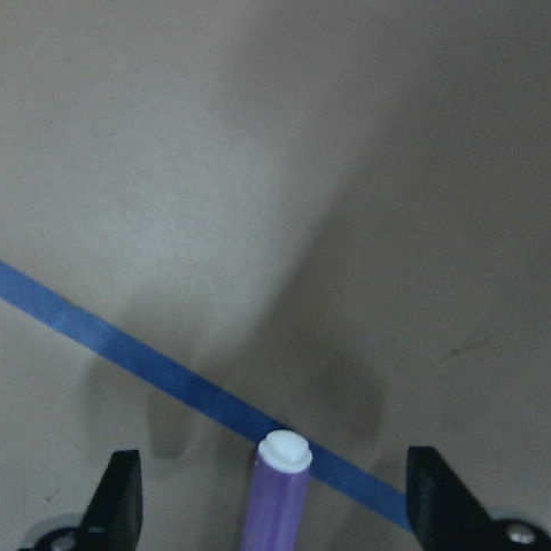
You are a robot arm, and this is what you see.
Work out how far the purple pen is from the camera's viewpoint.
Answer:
14.9cm
